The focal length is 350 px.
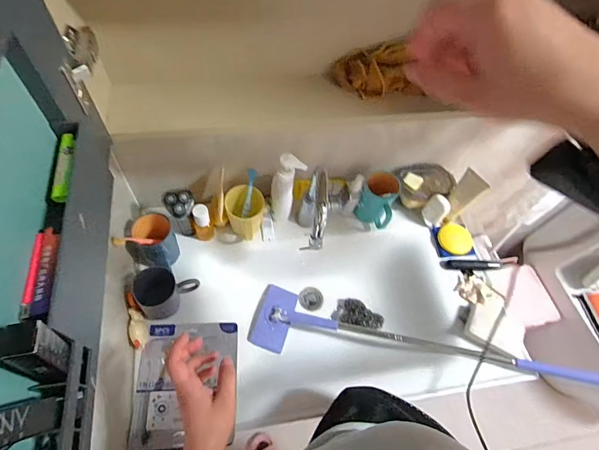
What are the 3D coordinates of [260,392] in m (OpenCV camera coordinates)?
(-0.087, 0.369, 0.774)

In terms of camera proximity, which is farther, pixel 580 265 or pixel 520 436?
pixel 520 436

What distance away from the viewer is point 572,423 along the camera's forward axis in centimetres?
154.8

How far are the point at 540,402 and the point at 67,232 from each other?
1985 mm

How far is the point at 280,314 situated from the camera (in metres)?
0.84

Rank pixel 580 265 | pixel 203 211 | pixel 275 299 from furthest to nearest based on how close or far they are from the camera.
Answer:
pixel 580 265, pixel 275 299, pixel 203 211

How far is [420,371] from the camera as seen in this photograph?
747mm

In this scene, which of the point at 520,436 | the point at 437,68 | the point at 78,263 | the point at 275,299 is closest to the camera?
the point at 437,68

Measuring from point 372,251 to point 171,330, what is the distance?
523mm

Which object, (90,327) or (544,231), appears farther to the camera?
(544,231)

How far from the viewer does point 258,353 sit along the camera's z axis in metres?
0.81

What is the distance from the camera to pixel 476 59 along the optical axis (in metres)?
0.23

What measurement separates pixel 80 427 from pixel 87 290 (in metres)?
0.11

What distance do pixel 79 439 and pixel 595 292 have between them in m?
1.63

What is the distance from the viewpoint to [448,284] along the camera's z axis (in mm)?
848

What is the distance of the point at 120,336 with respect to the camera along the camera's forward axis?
62.5cm

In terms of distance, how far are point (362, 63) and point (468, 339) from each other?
0.59 meters

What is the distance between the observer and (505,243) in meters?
1.32

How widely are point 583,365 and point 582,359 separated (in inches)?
0.76

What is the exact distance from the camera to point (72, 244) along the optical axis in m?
0.29

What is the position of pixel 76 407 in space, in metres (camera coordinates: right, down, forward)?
(-0.176, 0.144, 0.268)

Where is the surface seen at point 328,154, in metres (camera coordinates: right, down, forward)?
(0.062, -0.157, 0.782)

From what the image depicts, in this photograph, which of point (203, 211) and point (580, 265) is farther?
point (580, 265)
